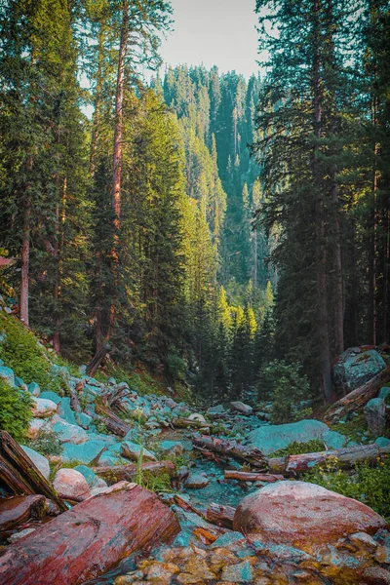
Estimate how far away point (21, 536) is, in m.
3.172
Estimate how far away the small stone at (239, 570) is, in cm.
312.1
